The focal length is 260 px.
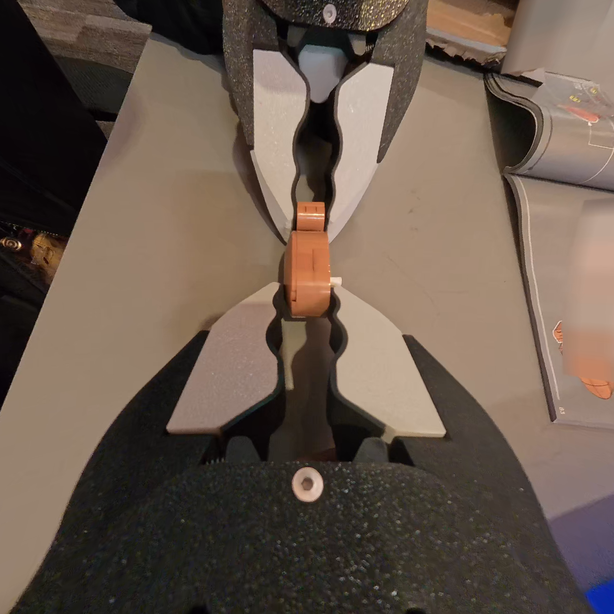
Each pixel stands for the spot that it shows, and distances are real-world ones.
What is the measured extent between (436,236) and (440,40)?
0.20 meters

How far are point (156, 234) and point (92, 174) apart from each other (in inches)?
4.25

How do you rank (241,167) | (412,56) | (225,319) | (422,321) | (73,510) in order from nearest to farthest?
(73,510), (225,319), (412,56), (422,321), (241,167)

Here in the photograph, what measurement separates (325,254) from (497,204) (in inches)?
6.86

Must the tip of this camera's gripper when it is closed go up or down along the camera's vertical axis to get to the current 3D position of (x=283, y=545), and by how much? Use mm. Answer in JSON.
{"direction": "down", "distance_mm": 49}

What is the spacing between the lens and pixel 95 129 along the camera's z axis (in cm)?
22.9

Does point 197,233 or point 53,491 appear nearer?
point 53,491

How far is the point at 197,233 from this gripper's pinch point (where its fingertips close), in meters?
0.09

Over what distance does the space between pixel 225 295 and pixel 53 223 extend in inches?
5.36

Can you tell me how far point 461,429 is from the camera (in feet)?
0.21

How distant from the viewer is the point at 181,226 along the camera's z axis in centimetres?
17.0

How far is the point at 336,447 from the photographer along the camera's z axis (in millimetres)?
138

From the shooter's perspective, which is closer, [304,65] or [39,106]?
[304,65]

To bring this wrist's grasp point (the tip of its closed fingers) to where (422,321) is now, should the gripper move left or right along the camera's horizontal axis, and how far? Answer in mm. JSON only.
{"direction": "right", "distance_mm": 76}

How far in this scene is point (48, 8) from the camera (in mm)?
1356

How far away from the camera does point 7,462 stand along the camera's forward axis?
120mm

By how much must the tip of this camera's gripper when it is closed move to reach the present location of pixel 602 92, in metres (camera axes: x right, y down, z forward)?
(0.304, -0.211, 0.122)

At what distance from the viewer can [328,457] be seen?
13.6cm

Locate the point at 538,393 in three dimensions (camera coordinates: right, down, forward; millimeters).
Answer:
(145, 54, 161)

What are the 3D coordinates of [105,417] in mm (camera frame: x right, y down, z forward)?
(-102, 56, 131)

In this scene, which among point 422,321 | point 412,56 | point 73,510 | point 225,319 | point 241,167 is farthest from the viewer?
point 241,167

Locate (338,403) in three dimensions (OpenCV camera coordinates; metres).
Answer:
(0.009, 0.026, 0.071)

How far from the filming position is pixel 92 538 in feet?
0.15

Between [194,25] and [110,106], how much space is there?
0.20 m

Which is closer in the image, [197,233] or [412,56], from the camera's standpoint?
[412,56]

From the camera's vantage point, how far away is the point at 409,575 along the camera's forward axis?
0.130 feet

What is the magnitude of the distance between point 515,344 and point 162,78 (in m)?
0.33
